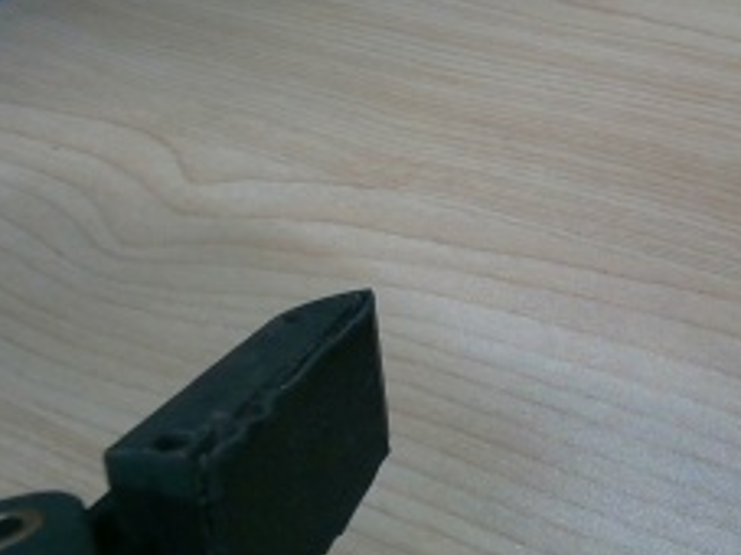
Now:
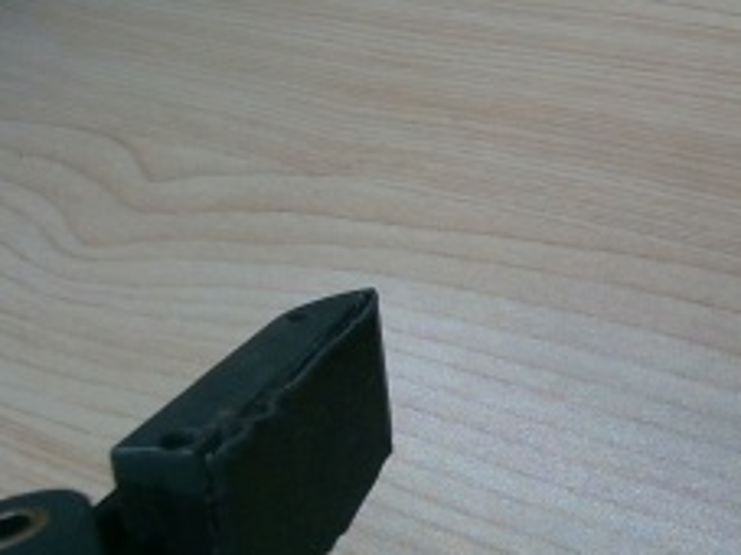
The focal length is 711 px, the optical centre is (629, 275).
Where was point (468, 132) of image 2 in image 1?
[518, 153]
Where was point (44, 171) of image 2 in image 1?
[80, 165]
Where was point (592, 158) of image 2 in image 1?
[644, 188]
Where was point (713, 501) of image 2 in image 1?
out of view
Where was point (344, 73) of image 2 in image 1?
[390, 84]
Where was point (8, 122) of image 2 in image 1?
[42, 112]
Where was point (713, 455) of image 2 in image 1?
out of view
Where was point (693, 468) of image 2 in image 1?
out of view
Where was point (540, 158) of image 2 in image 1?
[591, 184]
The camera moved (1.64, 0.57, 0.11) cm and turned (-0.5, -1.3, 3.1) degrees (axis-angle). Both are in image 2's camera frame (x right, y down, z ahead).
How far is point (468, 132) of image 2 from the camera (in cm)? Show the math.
In image 1: (518, 153)
Lens distortion: small
Corrected for the turn = (518, 153) rotated by (0.5, 1.3, -3.1) degrees = (528, 153)
Disparity in x = 528 − 468 = 60 px
Pixels from centre = 528 − 629 = -101 px
Depth = (focal length × move right − pixels from centre × move ahead) ÷ disparity = (711 × 1.64 − (-101) × 0.11) ÷ 60 = (1166.04 − (-11.11)) ÷ 60 = 1177.15 ÷ 60 = 19.6 cm
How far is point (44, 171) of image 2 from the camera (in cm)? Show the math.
In image 1: (80, 165)
Lens distortion: too large to triangulate
Depth ≈ 21.9 cm
